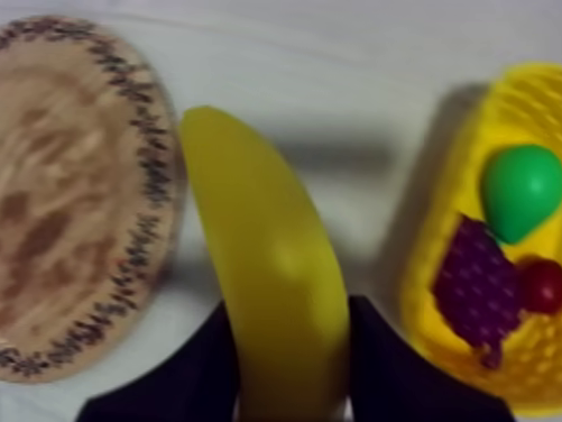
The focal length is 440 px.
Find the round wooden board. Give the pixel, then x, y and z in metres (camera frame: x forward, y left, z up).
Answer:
[21,191], at (0.308, 0.210, 0.016)

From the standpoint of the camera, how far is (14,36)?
30.7 cm

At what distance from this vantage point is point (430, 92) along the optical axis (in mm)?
323

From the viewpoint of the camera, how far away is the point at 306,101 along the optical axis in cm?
32.0

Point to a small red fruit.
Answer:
(542, 285)

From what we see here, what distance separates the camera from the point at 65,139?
12.21 inches

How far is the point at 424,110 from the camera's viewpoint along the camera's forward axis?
323 millimetres

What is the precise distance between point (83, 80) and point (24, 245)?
0.455ft

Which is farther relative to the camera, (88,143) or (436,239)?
(88,143)

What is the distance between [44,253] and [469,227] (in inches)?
12.50

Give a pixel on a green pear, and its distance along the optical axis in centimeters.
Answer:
[522, 189], 26.8 centimeters

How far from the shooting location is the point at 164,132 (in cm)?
30.3

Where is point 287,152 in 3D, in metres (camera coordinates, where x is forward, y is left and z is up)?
(0.317, -0.005, 0.043)

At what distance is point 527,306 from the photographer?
0.29 metres

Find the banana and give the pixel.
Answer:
(273,260)

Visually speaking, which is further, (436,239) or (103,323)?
(103,323)

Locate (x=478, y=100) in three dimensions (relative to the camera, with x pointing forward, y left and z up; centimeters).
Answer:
(32.5, -16.1, 9.2)

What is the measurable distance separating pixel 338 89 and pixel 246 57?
75mm

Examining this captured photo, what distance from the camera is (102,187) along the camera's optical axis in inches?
12.09

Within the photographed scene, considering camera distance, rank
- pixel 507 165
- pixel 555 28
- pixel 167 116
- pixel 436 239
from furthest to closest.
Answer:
pixel 555 28
pixel 167 116
pixel 507 165
pixel 436 239

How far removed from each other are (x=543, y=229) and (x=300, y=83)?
0.23 meters
